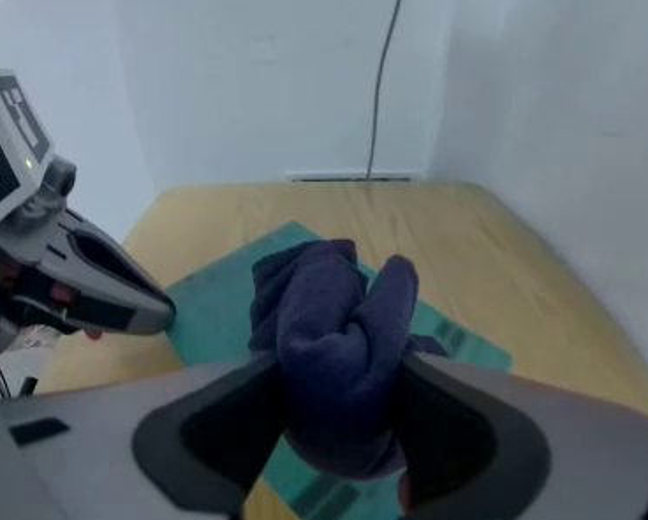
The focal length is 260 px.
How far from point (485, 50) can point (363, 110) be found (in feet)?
0.925

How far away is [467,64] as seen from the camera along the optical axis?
40.6cm

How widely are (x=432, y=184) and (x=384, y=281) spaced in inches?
16.89

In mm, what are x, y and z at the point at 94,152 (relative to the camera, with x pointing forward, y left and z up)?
(541, 608, 258)

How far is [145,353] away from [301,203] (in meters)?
0.289

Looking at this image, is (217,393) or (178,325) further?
(178,325)

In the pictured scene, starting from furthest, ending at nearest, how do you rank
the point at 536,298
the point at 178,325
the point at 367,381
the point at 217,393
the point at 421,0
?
the point at 421,0
the point at 536,298
the point at 178,325
the point at 367,381
the point at 217,393

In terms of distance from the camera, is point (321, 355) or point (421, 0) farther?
point (421, 0)

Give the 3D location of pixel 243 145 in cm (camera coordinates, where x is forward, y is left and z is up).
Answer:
(55.8, 18.6, 25.7)

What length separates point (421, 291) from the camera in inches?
11.04

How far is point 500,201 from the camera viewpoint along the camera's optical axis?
43.9 cm

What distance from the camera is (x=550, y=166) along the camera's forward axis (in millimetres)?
312

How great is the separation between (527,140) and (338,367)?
477 millimetres

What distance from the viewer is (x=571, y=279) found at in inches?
11.35

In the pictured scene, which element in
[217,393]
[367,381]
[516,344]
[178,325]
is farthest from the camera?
[516,344]

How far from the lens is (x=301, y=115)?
517 millimetres

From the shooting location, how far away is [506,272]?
302 millimetres

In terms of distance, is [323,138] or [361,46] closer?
[361,46]

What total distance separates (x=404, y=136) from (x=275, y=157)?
0.305 metres

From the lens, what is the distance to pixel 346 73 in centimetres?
46.0

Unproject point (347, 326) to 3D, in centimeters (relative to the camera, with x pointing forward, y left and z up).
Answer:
(11.1, -1.0, -2.8)

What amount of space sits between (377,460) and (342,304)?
7.3 centimetres

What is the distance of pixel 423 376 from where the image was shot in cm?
8.6
